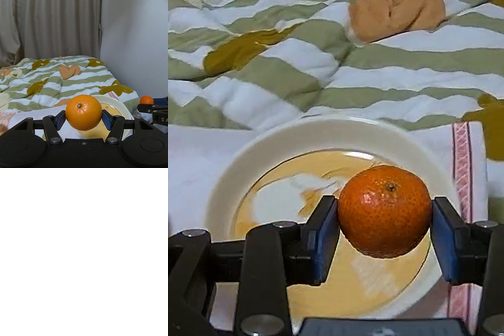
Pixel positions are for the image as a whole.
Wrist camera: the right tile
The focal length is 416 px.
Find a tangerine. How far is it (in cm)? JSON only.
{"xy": [385, 210], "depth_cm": 12.8}
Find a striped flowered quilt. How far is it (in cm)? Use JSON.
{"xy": [320, 33], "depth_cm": 80.3}
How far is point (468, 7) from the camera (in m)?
0.922
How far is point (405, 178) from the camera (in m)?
0.136
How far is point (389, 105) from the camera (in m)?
0.659
